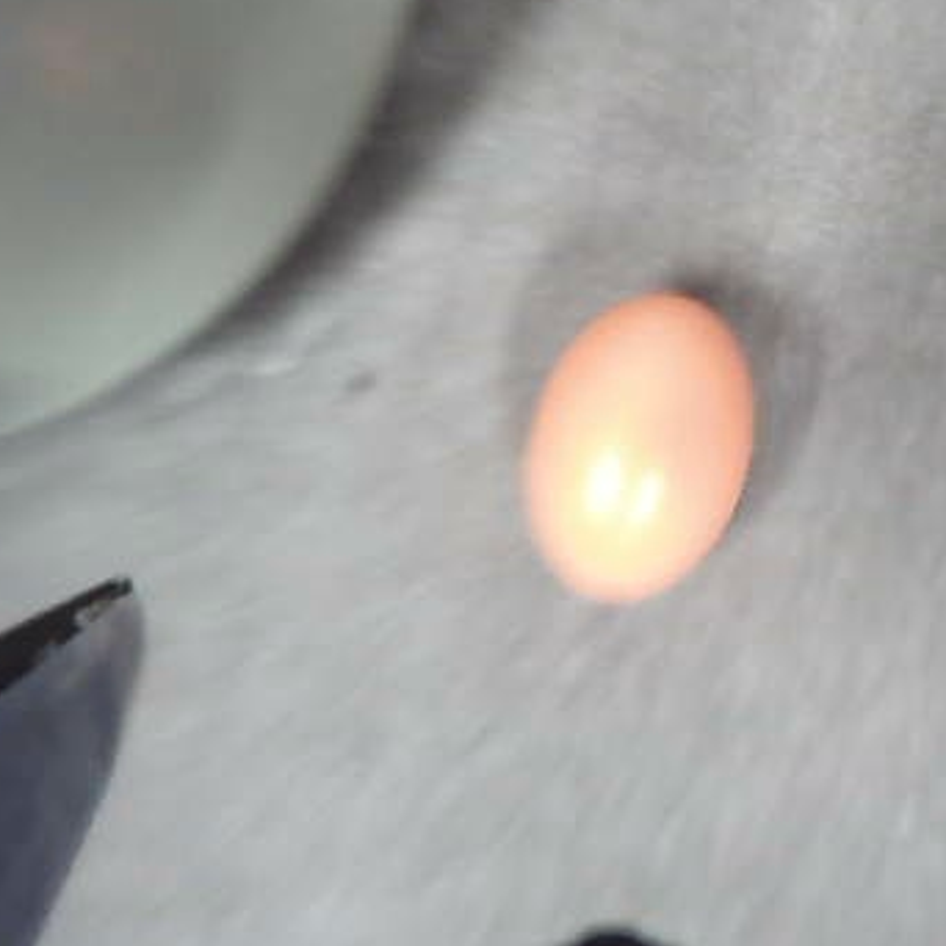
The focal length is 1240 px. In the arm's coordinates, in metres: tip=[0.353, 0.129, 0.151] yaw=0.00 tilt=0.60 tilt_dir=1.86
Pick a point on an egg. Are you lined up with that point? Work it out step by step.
Egg: at (640, 446)
Spot straight below the gripper: (709, 624)
Error right in the image ≈ -0.009 m
Error up in the image ≈ 0.032 m
Image right, in the arm's axes = (cos(yaw), sin(yaw)) = (cos(0.00), sin(0.00)) = (1.000, 0.000)
Image up, in the arm's axes = (-sin(yaw), cos(yaw)) = (0.000, 1.000)
Move = error right × image right + error up × image up = -0.009 × (1.000, 0.000) + 0.032 × (0.000, 1.000) = (-0.009, 0.032) m
New position = tip + move = (0.353, 0.129) + (-0.009, 0.032) = (0.344, 0.161) m
Distance to move = √((-0.009)² + 0.032²) = 0.033 m
Lined up (within 0.02 m)? 0.033 ≥ 0.02, so no
